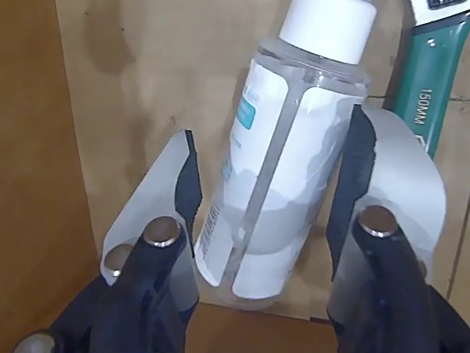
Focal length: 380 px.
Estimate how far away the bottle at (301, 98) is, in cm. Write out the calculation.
True size ≈ 3.0 cm
Edges: (247, 75), (349, 118)
Size in pixels = √((349 - 247)² + (118 - 75)²) = 111 px
Distance = focal length × true size / size in pixels = 380 × 3.0 / 111 = 10.3 cm
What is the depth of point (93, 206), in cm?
18.9
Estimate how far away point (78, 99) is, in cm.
17.3
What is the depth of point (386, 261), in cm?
7.8
